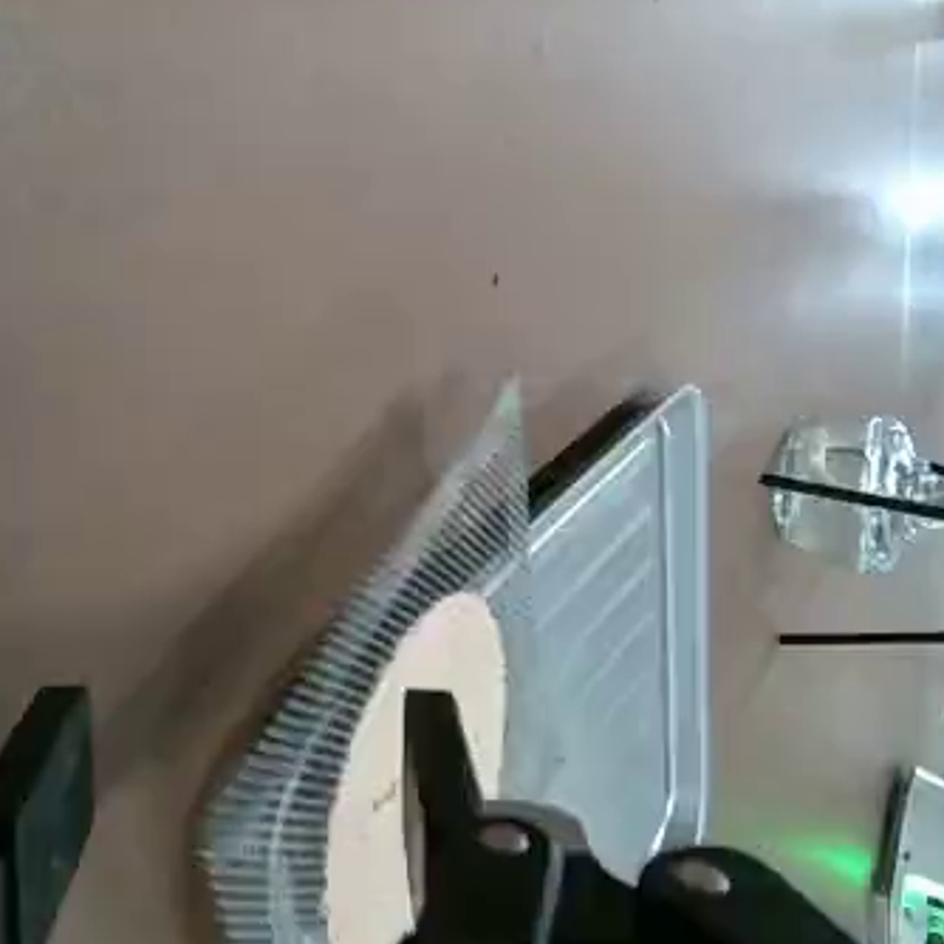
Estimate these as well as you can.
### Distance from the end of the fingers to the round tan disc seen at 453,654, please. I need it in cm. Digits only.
9.6

